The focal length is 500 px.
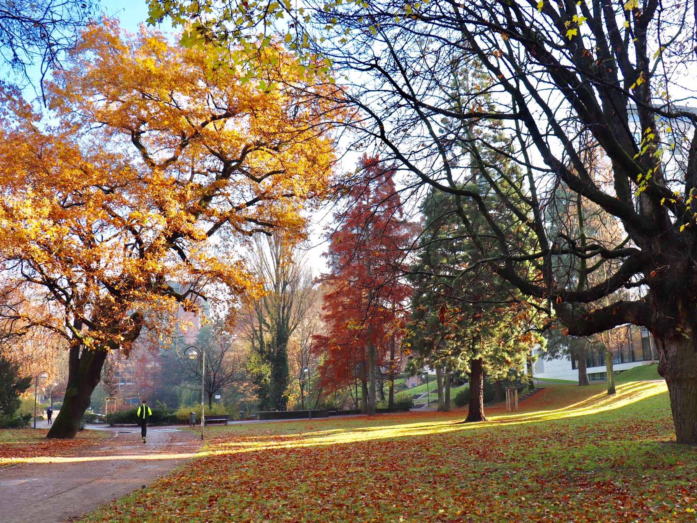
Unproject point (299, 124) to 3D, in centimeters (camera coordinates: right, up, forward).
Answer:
(-84, 239, 880)

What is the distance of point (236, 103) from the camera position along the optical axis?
675 inches

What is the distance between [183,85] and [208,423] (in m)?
22.5

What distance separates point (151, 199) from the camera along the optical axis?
16116 millimetres

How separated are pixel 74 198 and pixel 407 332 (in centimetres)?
1268

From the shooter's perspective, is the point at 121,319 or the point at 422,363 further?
the point at 422,363

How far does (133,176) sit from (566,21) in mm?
13860

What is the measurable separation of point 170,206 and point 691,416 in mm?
14199

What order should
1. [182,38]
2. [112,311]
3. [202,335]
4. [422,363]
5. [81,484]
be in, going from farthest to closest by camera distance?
[202,335]
[422,363]
[112,311]
[81,484]
[182,38]

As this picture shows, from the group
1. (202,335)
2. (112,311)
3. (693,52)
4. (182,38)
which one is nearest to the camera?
(182,38)

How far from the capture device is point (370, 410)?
108 feet

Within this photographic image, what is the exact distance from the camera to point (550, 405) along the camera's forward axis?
107 ft

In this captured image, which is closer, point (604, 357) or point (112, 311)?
point (112, 311)

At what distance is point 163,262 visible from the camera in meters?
17.2

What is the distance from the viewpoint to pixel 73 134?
661 inches

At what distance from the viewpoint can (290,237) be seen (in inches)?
747

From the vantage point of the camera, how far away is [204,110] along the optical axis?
1700cm

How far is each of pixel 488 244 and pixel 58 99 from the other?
45.1 feet

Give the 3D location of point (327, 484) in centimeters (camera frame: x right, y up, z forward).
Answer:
(-37, -394, 893)

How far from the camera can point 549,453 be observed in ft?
32.7

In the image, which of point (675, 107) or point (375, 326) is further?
point (375, 326)

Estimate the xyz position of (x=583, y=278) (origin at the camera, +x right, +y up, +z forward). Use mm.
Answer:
(4168, -301, 8863)

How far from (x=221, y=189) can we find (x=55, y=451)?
9.83 metres
